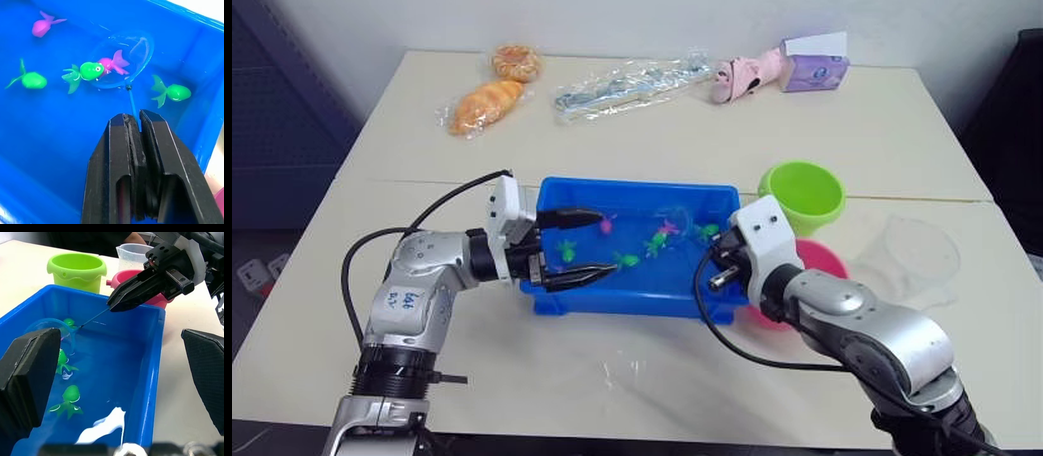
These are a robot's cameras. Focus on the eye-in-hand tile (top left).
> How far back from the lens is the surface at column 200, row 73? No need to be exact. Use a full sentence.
The depth of the surface at column 200, row 73 is 192 mm.
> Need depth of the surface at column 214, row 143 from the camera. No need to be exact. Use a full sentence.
Measured from the camera, the surface at column 214, row 143 is 110 mm away.
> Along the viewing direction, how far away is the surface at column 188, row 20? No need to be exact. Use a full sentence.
From where the picture was taken, the surface at column 188, row 20 is about 167 mm away.
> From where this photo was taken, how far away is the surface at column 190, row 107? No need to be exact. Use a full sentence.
From where the picture was taken, the surface at column 190, row 107 is about 181 mm away.
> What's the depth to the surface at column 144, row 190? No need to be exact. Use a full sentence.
Looking through the camera, the surface at column 144, row 190 is about 62 mm away.
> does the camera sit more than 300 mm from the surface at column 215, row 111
no
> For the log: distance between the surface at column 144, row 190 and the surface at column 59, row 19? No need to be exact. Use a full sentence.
The vector from the surface at column 144, row 190 to the surface at column 59, row 19 has a length of 241 mm.
